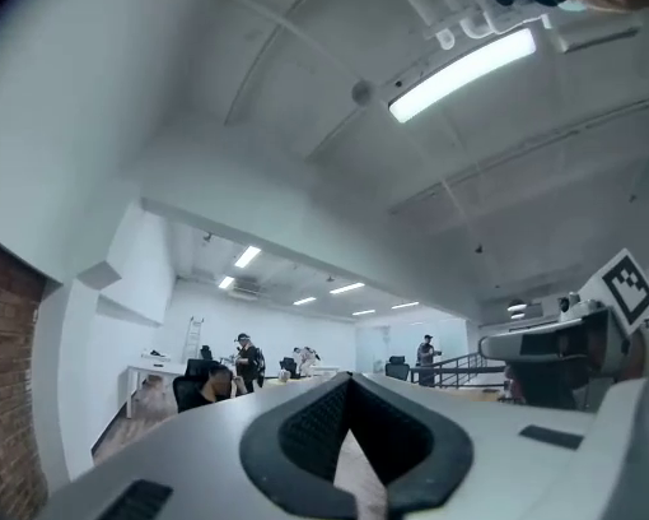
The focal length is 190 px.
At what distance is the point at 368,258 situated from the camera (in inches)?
94.99

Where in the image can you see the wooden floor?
[360,490]

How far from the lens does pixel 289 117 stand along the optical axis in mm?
1762

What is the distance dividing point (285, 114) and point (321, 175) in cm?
79.2

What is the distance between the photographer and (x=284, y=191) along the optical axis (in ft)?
6.151

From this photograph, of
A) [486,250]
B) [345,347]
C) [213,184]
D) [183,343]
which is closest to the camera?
[213,184]

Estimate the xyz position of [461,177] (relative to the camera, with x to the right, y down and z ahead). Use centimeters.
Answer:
(184.3, -118.5, 219.2)

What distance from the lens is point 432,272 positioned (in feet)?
11.698

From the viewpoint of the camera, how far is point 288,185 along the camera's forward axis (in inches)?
75.84

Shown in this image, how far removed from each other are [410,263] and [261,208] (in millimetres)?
2484

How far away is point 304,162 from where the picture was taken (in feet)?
7.057

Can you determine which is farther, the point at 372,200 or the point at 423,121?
the point at 372,200

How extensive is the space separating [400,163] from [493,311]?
636.5 cm

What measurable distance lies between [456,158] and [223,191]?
8.642 ft

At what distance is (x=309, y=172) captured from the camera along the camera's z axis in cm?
216.1

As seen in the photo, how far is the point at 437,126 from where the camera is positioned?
171.2cm

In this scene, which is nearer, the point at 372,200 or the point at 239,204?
the point at 239,204

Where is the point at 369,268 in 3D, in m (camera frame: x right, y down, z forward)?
(0.566, 0.101, 2.371)
